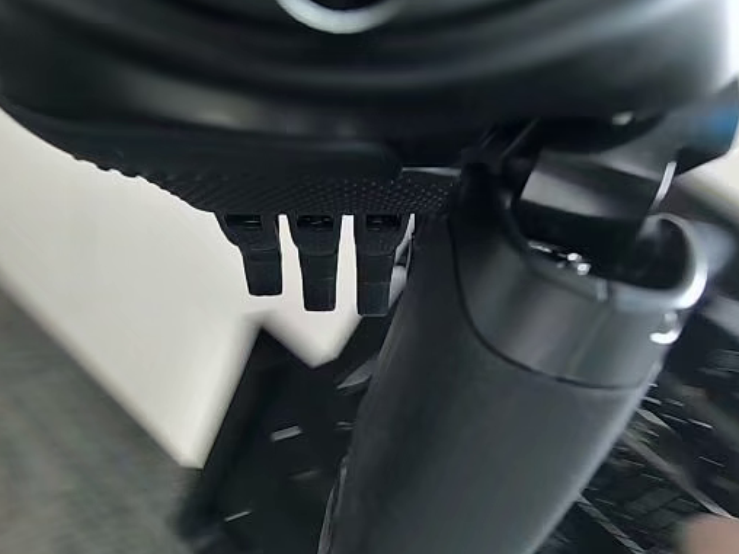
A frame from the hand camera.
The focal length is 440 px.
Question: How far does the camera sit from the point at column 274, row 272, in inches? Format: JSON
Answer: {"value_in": 6.0}

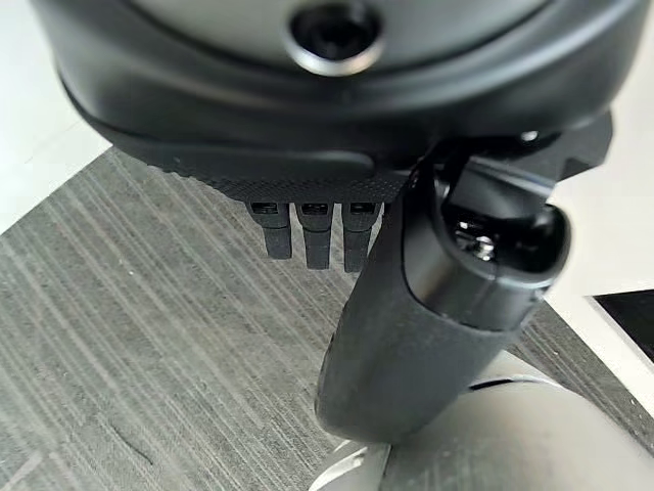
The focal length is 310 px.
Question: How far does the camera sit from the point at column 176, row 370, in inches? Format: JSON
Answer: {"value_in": 22.2}

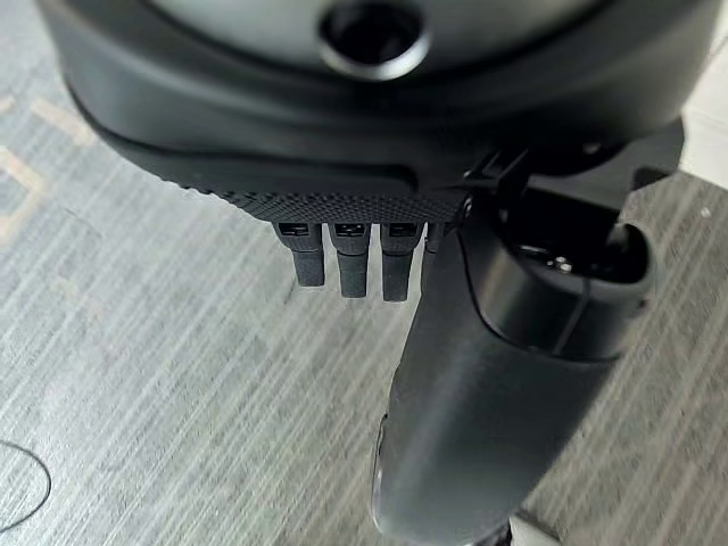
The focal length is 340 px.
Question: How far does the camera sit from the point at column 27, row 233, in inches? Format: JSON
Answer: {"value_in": 29.6}

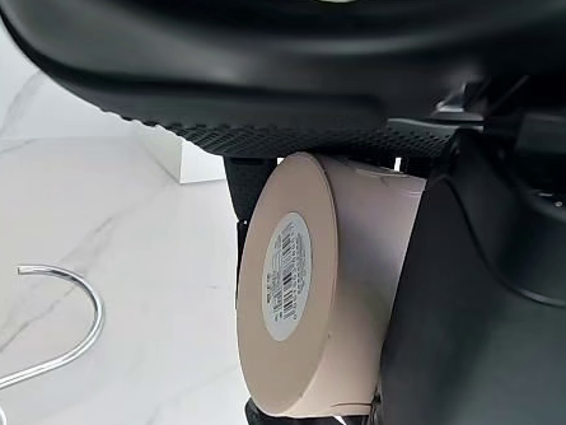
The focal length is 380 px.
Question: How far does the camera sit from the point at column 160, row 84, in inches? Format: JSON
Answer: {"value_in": 2.5}

